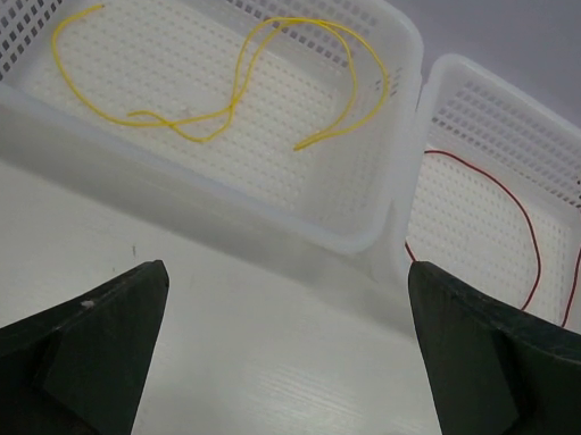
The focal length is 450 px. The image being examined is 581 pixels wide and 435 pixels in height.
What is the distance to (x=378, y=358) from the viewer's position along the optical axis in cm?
42.2

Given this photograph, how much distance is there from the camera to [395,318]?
0.442m

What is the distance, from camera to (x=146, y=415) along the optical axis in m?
0.337

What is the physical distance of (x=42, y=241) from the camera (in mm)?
350

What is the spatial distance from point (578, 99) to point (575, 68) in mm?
46

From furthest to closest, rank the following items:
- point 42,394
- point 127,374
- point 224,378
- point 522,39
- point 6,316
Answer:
1. point 522,39
2. point 224,378
3. point 6,316
4. point 127,374
5. point 42,394

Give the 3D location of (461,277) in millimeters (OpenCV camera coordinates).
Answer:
(189, 67, 484)

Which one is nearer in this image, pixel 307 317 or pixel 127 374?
pixel 127 374

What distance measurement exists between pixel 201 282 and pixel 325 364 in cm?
13.4

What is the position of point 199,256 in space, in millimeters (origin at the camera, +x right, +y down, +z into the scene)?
(-79, 34, 391)

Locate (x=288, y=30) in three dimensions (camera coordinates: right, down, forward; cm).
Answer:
(-0.2, -19.6, 46.6)

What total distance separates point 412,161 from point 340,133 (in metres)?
0.079

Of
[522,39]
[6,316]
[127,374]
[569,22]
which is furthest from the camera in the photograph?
[522,39]

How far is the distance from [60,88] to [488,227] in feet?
1.546

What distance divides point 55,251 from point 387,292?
0.302 meters

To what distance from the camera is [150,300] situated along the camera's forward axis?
13.6cm

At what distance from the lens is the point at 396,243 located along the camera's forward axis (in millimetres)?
344

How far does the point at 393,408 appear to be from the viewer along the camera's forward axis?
1.349 feet

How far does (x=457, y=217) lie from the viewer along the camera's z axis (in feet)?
1.669

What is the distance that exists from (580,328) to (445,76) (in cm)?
34.3

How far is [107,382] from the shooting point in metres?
0.106

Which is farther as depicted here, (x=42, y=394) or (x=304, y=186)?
(x=304, y=186)
